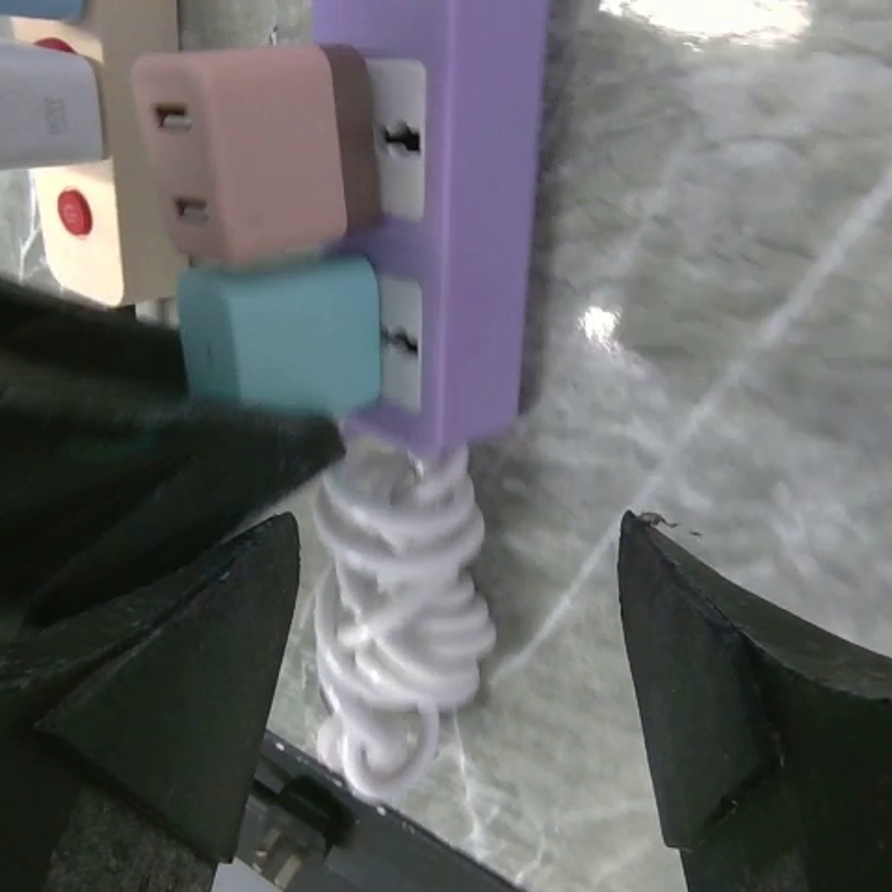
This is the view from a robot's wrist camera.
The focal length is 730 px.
(1) Which half of the frame is the worse place to drop a tool that must not touch the socket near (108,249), left or right?
Solution: left
(2) Would the teal plug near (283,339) lead if the teal plug and the socket got reeled in toward the camera together?
Solution: yes
(3) Rotate the picture so its right edge becomes the top. Is the smooth purple power strip now below or above the socket?
Solution: above
(4) If you convert top-origin pixel y to y-up coordinates using y' = height - y, which has the smaller y', the smooth purple power strip or the socket?
Solution: the socket
(5) If the smooth purple power strip drifted to the left in the image and the teal plug didn't move, would the two get closer horizontally?
Solution: yes
(6) Turning the picture 90 degrees anticlockwise into portrait, which half would hold the teal plug, the top or bottom?
Solution: bottom
